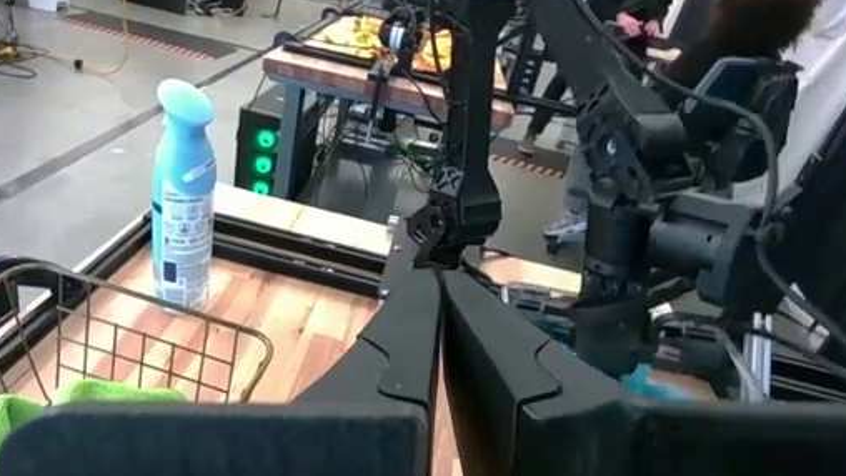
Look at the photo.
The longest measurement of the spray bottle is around 23.1 cm.
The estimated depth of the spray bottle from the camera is 50.8 cm.
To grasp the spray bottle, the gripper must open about 5.7 cm.
